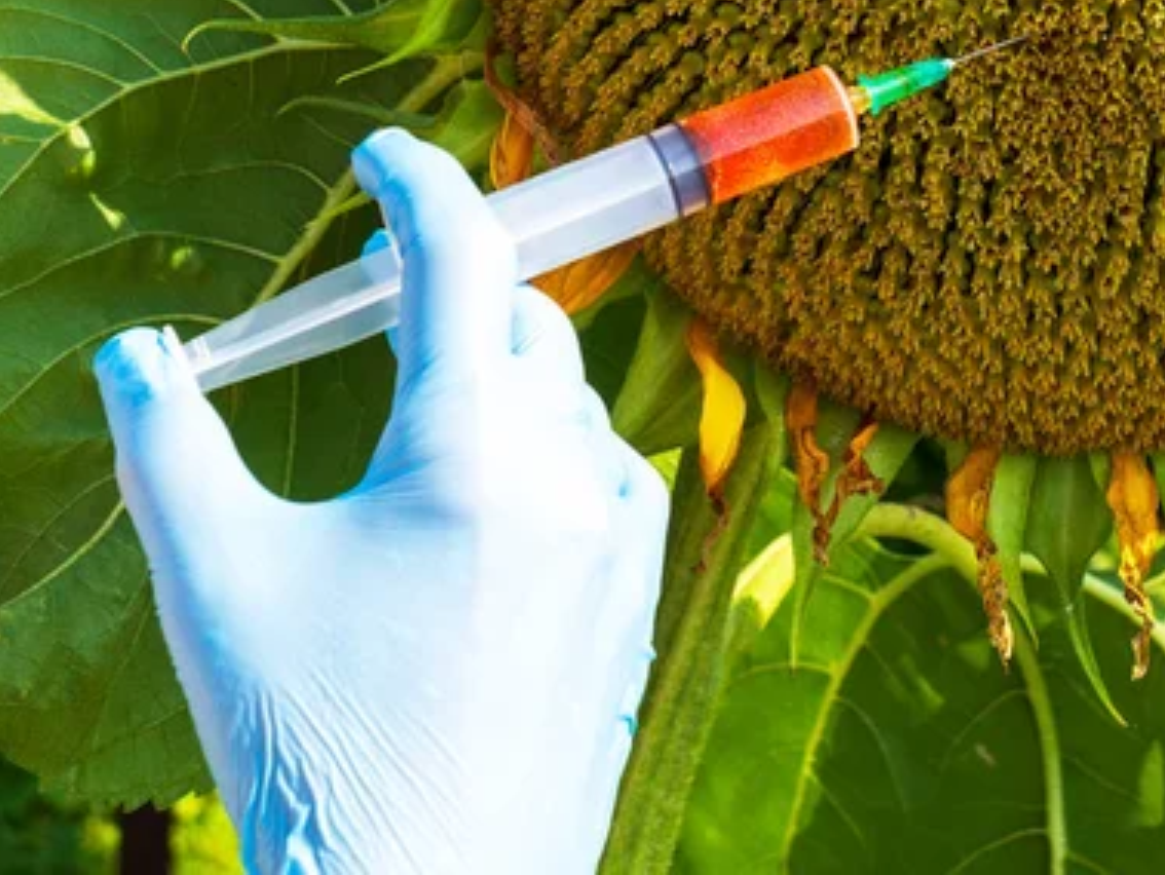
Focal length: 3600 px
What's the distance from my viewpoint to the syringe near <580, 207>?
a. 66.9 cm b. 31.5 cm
a. 66.9 cm
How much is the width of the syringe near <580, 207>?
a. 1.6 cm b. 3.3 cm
a. 1.6 cm
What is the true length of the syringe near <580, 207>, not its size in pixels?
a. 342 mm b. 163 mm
b. 163 mm
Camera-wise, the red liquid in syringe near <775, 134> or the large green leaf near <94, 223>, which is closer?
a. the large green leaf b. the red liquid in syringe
b. the red liquid in syringe
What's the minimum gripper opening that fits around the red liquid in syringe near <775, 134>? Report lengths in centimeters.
1.6 cm.
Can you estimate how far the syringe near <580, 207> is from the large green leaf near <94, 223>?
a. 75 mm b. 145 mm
b. 145 mm
